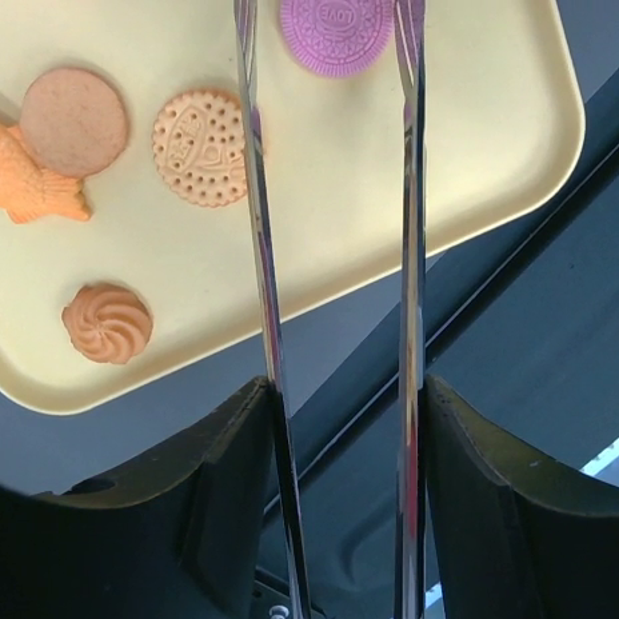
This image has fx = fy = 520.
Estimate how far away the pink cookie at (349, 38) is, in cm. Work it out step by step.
Real span ≈ 4.2 cm
Opposite edges: (284, 38), (390, 38)
Span in the image = 390 − 284 = 106 px
Distance = focal length × real span / span in the image = 520 × 4.2 / 106 = 20.6 cm
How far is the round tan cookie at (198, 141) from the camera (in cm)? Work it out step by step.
Real span ≈ 4.6 cm
Opposite edges: (195, 91), (202, 206)
Span in the image = √((202 − 195)² + (206 − 91)²) = 115 px
Distance = focal length × real span / span in the image = 520 × 4.6 / 115 = 20.8 cm
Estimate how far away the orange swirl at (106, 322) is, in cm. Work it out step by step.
Real span ≈ 4.1 cm
Opposite edges: (77, 293), (138, 354)
Span in the image = √((138 − 77)² + (354 − 293)²) = 86 px
Distance = focal length × real span / span in the image = 520 × 4.1 / 86 = 24.8 cm
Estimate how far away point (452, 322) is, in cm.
27.5
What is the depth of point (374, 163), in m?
0.23
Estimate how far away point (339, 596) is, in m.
0.34
